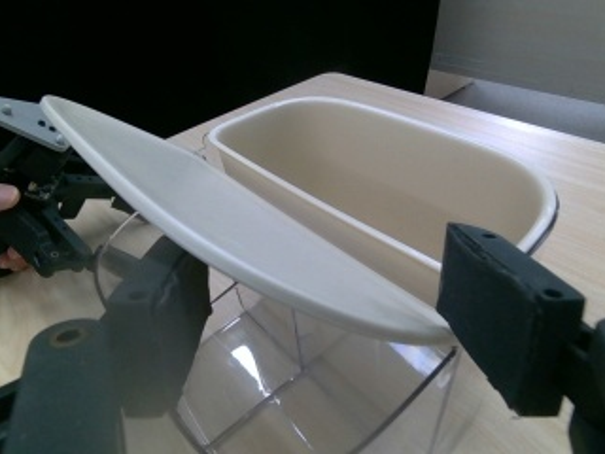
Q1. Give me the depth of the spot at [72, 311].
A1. roughly 317 millimetres

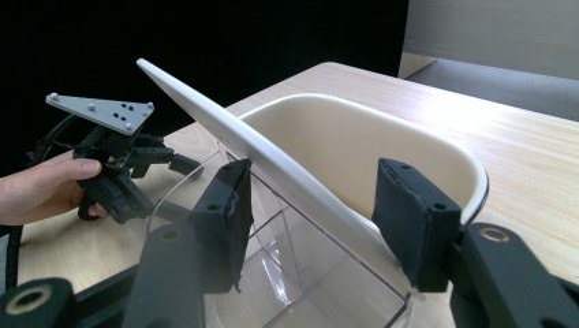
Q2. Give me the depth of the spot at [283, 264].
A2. roughly 273 millimetres

